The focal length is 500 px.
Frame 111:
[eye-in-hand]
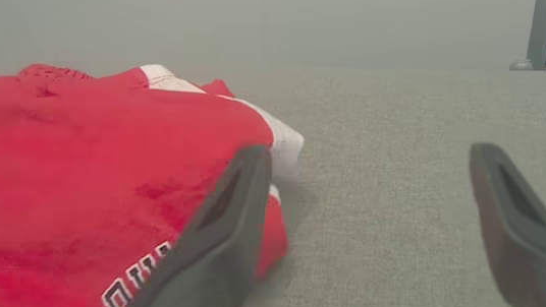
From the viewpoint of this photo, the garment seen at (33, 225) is 22.4 centimetres away.
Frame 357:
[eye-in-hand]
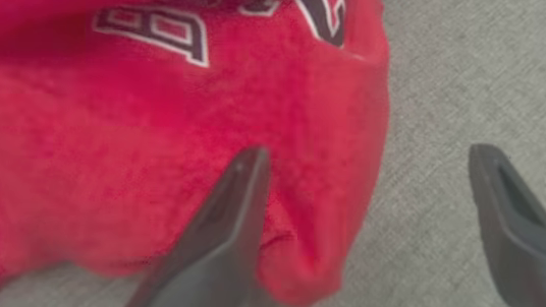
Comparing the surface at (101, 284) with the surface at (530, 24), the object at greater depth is the surface at (530, 24).
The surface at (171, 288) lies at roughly 7.7 centimetres from the camera.
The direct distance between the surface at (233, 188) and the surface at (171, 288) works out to 2.3 centimetres.
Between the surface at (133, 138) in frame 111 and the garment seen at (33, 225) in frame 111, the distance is 5.3 centimetres.
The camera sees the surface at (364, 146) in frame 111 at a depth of 34.4 centimetres.
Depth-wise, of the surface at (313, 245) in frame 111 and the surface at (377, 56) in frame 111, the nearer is the surface at (313, 245) in frame 111.
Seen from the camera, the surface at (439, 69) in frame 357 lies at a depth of 14.7 centimetres.
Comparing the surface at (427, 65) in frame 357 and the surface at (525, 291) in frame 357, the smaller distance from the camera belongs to the surface at (525, 291) in frame 357.
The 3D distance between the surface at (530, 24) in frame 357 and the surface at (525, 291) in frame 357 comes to 12.2 centimetres.
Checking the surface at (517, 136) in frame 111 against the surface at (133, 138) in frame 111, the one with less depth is the surface at (133, 138) in frame 111.
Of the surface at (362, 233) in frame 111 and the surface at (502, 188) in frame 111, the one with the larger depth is the surface at (362, 233) in frame 111.
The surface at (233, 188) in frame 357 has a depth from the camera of 9.5 centimetres.
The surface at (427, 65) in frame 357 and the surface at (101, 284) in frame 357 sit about 10.3 centimetres from each other.
